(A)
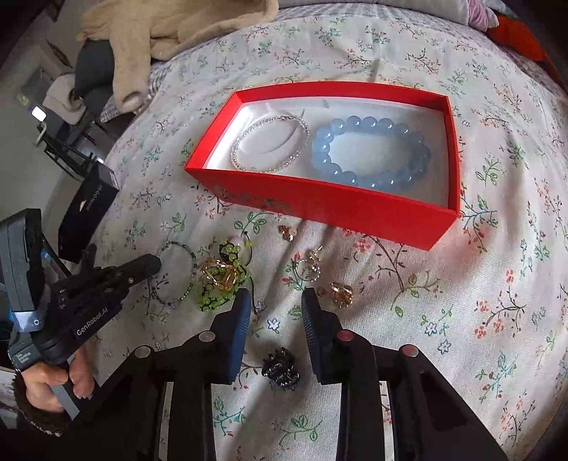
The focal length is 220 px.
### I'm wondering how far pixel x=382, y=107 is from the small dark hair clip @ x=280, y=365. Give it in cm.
18.4 centimetres.

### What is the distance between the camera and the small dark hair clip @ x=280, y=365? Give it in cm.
11.8 centimetres.

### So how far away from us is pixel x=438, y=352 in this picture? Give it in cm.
9.4 centimetres.

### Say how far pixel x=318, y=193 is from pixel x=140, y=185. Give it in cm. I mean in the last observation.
26.0 centimetres.

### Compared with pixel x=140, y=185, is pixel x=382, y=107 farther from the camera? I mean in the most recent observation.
No.

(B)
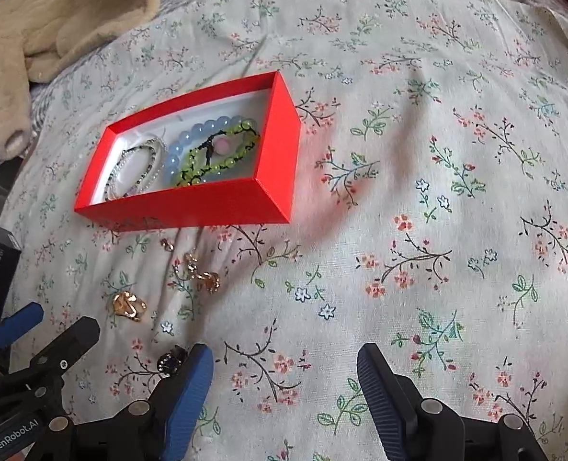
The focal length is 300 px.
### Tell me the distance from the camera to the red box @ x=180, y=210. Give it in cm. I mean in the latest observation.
19.7 centimetres.

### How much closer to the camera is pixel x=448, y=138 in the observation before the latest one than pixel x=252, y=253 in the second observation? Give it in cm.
10.7 centimetres.

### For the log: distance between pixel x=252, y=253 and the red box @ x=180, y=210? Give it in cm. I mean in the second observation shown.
6.0 centimetres.

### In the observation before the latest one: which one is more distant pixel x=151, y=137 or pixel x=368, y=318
Pixel x=151, y=137.

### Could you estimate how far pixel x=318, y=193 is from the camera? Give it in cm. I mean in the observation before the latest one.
11.2 centimetres.

